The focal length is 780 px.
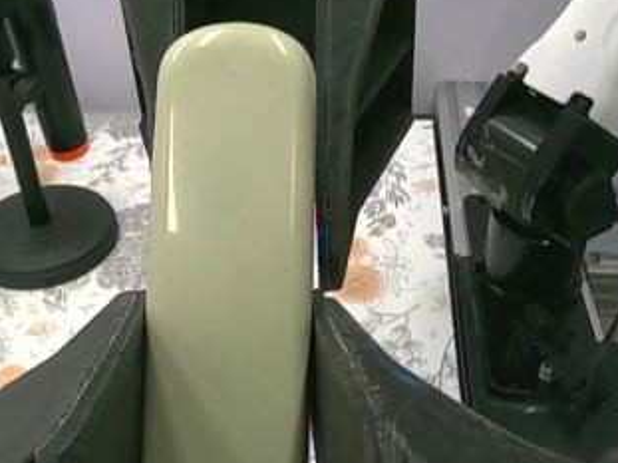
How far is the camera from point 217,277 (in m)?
0.125

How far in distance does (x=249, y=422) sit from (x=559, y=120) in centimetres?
35.9

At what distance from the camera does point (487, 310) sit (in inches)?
20.60

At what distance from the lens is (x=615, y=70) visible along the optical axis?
434 mm

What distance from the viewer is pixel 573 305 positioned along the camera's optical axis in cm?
52.7

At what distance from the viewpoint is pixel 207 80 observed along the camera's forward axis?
12.9 centimetres

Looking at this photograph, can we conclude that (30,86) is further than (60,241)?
No

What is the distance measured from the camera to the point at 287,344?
0.410ft

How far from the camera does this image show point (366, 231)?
603mm

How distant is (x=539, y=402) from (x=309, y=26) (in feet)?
1.089

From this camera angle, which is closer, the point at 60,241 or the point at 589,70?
the point at 589,70

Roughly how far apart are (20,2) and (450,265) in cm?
34.7

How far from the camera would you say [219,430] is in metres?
0.123

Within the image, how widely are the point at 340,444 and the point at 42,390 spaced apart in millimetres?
38

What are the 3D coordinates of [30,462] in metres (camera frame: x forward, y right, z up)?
(0.067, -0.025, -0.020)

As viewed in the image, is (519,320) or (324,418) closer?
(324,418)

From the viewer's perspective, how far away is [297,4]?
0.212m

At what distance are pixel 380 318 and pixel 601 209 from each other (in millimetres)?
154

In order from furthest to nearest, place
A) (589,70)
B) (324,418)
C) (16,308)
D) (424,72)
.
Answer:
(424,72), (16,308), (589,70), (324,418)

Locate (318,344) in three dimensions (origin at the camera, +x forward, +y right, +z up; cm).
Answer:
(12.5, 0.1, -1.8)

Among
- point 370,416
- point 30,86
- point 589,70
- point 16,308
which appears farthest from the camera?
point 16,308

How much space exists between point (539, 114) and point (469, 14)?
0.316 metres

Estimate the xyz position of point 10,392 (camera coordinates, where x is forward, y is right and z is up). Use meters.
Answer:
(0.091, -0.036, -0.019)
